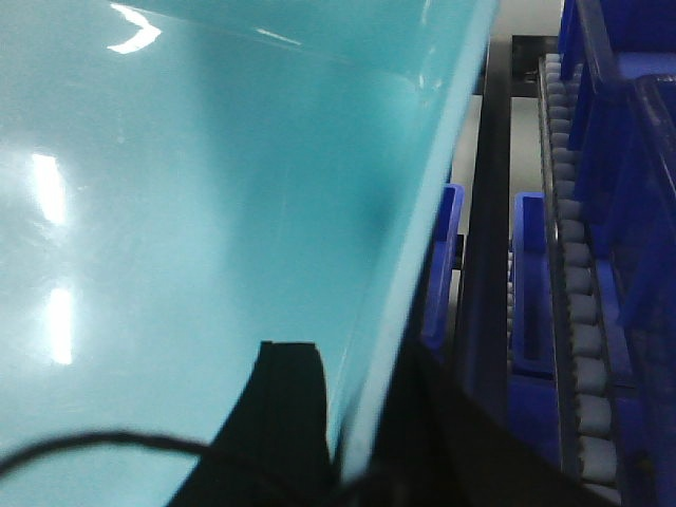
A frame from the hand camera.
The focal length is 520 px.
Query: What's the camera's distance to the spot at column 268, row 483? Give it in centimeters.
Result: 6.8 cm.
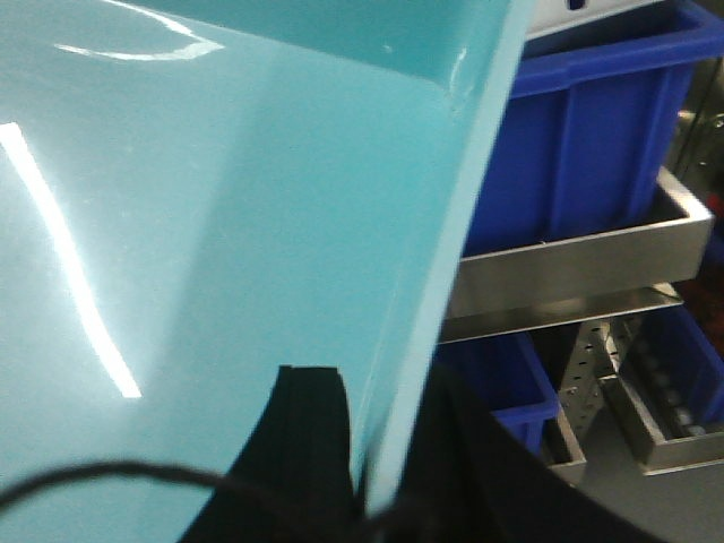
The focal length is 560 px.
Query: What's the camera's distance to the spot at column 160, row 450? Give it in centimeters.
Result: 17.4 cm.
